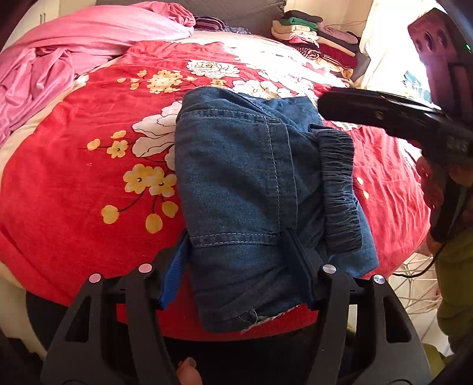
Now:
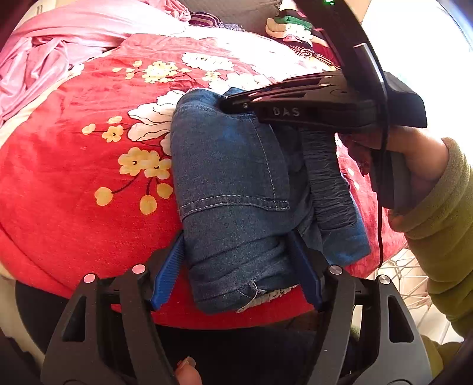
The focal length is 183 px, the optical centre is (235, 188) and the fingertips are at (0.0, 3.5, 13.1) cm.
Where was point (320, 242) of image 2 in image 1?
[326, 258]
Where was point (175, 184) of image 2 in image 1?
[180, 198]
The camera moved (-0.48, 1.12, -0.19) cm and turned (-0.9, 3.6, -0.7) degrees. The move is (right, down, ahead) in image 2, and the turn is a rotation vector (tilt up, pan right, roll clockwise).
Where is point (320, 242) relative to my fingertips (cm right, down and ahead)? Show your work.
Same point in image 1: (326, 258)
Lens distortion: too large to triangulate
Depth ≈ 12.9 cm
Right of the camera ≈ 6.7 cm
Down from the camera ≈ 4.3 cm
From the fingertips = (right, down, depth) - fingertips = (6.7, 4.3, 12.9) - (0.0, 3.5, 13.1) = (6.7, 0.8, -0.2) cm
Between the fingers? no
